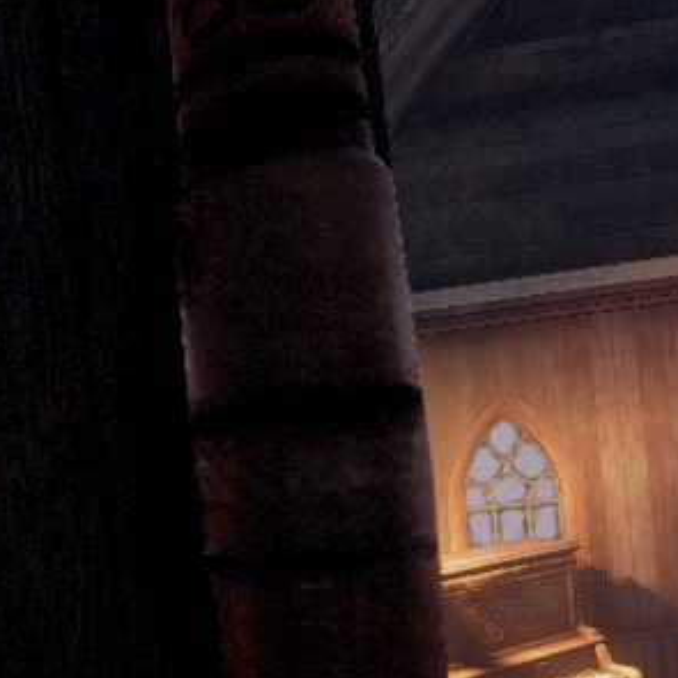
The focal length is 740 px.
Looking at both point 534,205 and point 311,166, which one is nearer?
point 311,166

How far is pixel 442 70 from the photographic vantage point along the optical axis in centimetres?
709

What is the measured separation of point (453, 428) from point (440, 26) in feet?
10.5

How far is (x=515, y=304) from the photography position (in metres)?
7.26

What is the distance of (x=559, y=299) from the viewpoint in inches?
288

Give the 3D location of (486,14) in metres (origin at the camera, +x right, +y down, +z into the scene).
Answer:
(1.12, -2.62, 7.36)

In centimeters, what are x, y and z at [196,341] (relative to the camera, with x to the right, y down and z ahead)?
(-15, 0, 76)

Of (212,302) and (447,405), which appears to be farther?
(447,405)

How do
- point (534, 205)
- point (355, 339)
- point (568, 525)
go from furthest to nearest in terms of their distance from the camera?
1. point (534, 205)
2. point (568, 525)
3. point (355, 339)

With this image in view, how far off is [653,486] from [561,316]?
175 centimetres

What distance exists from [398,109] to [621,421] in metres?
3.37

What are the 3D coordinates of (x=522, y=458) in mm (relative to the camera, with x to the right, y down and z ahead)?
(10026, 7139, 43928)

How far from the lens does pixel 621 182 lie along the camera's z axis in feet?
25.1

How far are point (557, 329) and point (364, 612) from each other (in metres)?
6.94

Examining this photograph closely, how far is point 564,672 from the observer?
5.53 m

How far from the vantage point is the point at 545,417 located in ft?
23.7

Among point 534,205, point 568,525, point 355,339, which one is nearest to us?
point 355,339

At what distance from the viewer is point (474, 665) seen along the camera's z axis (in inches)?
206

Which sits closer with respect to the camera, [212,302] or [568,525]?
[212,302]

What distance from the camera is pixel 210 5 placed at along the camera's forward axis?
794 mm

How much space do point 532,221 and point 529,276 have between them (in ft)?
1.76

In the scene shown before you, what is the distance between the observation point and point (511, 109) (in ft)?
25.2

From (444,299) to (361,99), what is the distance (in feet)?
21.2
